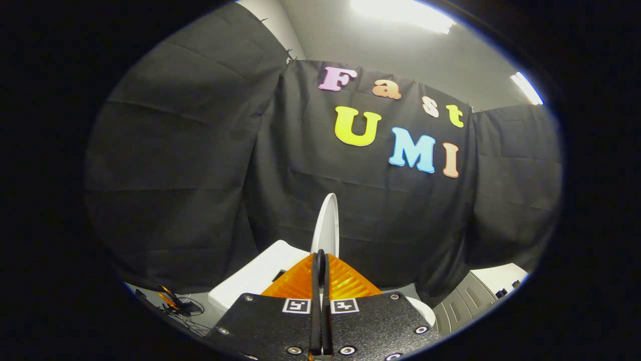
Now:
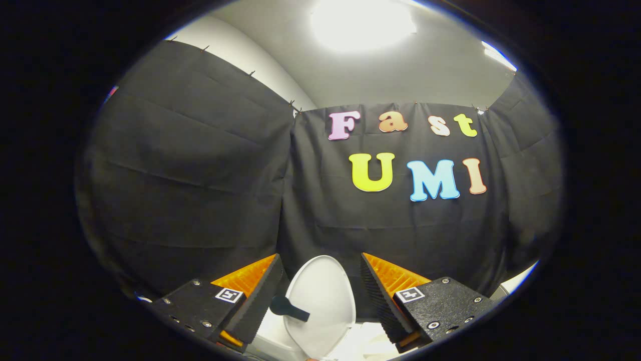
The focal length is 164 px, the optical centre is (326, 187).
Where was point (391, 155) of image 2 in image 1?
[378, 117]
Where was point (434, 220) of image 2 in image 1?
[407, 187]
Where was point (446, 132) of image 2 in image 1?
[436, 114]
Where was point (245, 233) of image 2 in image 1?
[211, 172]
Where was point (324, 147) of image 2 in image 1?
[312, 94]
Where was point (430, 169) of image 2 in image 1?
[412, 139]
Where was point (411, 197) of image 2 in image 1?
[390, 160]
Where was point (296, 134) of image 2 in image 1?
[285, 77]
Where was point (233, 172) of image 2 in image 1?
[212, 102]
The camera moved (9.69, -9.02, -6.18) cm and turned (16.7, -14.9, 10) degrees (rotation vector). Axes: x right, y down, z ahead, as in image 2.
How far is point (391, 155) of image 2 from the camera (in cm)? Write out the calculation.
Same point in image 1: (378, 117)
Lens distortion: too large to triangulate
Estimated depth ~ 112.2 cm
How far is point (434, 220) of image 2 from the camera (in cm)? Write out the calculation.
Same point in image 1: (407, 187)
Lens distortion: too large to triangulate
Estimated depth ~ 87.5 cm
